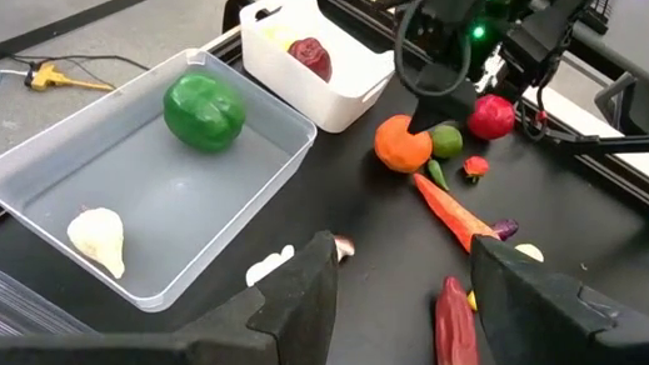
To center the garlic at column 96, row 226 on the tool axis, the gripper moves 10 in left and 4 in down.
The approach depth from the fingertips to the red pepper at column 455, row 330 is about 10 in.
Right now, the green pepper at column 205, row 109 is 15 in from the gripper tips.
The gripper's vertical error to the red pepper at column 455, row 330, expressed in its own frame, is 9 in down.
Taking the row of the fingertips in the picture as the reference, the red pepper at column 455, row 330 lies below it.
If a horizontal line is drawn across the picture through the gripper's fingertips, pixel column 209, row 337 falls below it.
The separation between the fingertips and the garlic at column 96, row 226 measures 14 in.
